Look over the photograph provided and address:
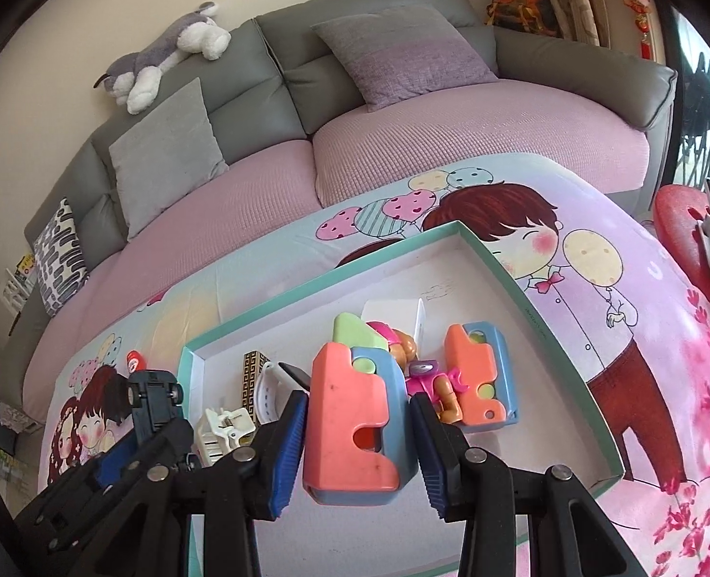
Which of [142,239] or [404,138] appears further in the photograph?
[142,239]

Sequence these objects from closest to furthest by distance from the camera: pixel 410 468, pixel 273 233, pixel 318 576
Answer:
pixel 410 468, pixel 318 576, pixel 273 233

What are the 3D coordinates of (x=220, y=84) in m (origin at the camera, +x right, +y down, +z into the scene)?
(-0.440, -0.694, 0.748)

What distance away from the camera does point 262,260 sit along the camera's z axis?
0.36 metres

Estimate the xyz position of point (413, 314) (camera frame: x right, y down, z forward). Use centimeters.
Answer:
(4.0, 1.7, 20.0)

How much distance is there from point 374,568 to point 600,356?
20.3 cm

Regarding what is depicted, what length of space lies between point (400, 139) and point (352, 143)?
0.362 ft

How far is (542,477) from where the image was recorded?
6.2 centimetres

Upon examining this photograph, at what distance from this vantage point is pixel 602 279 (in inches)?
7.08

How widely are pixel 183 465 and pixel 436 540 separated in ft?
0.50

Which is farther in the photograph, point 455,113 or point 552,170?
point 455,113

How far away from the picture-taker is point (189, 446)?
13.2cm

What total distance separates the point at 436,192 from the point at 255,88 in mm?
830

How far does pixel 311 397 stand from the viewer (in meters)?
0.11

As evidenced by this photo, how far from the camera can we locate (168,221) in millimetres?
664

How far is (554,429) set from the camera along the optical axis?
0.454ft

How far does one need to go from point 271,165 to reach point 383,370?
0.67 meters

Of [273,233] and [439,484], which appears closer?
[439,484]

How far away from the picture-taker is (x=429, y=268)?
0.841 feet

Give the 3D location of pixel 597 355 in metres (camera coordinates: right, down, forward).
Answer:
(0.167, 0.040, 0.150)

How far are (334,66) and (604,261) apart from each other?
2.911 feet

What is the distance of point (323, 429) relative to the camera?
0.330 ft

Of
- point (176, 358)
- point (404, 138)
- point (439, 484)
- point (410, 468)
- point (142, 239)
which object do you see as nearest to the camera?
point (439, 484)
